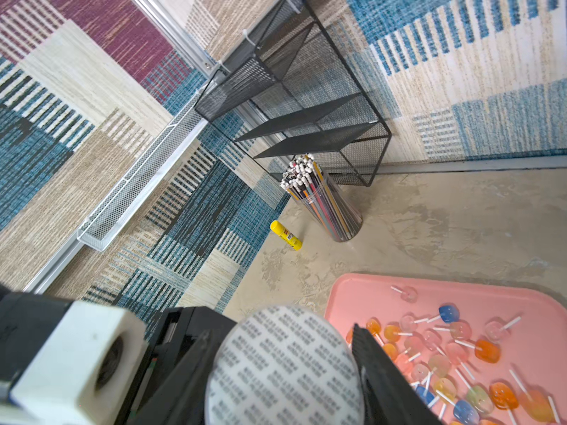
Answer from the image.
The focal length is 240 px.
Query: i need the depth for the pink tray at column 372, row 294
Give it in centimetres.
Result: Approx. 41.4 cm
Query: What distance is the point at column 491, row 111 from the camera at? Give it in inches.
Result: Approx. 14.8 in
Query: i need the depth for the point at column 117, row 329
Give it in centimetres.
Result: Approx. 9.0 cm
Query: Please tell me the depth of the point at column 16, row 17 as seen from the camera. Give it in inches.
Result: Approx. 18.2 in
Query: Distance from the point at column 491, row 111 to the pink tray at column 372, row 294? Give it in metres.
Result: Approx. 0.334 m
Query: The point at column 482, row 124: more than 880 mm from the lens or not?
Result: No
